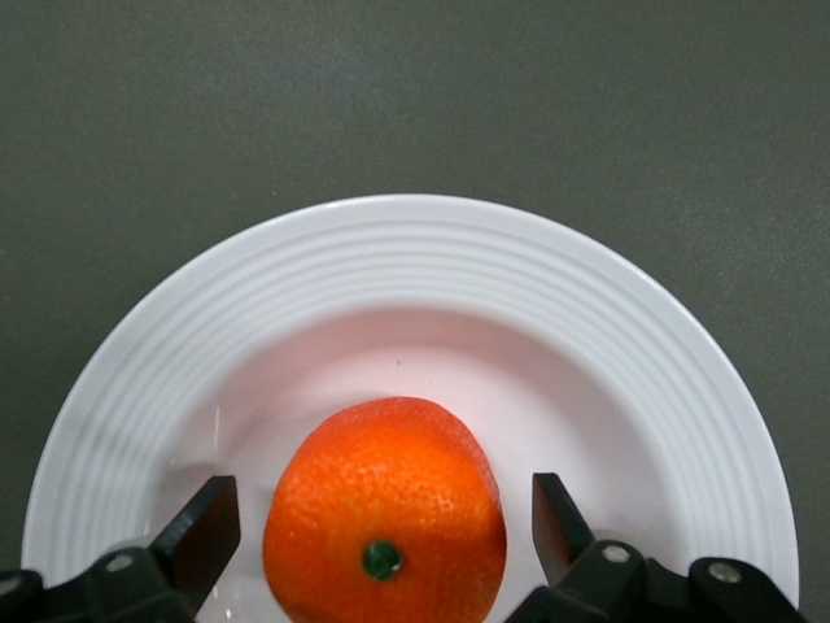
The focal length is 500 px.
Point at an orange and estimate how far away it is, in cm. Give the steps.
Position in the image: (384, 528)
Endpoints: (270, 510), (501, 510)
Size in the image = 501 - 270 = 231 px
Physical size ≈ 6.0 cm
Depth = focal length * physical size / size in the image = 500 * 6.0 / 231 = 13.0 cm
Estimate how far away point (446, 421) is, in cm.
15.3
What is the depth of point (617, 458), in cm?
15.8
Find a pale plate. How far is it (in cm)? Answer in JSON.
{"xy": [480, 308], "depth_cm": 15.2}
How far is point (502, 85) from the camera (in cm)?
17.2
